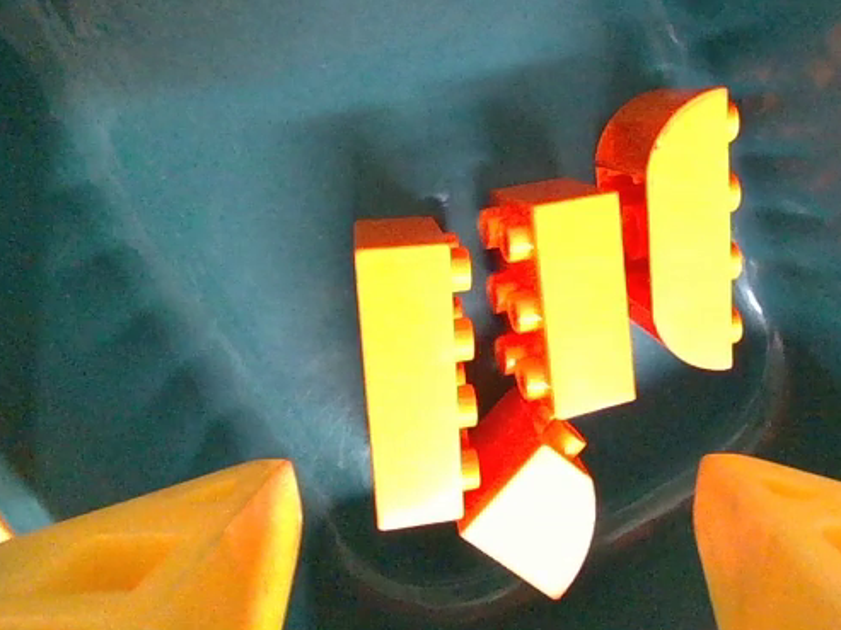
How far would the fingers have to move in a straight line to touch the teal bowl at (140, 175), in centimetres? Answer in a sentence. From the fingertips, the distance to the teal bowl at (140, 175) comes to 11 centimetres.
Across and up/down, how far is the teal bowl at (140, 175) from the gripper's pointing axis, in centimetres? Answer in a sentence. The alignment correction needed for the teal bowl at (140, 175) in the gripper frame is 8 centimetres to the left and 2 centimetres up.
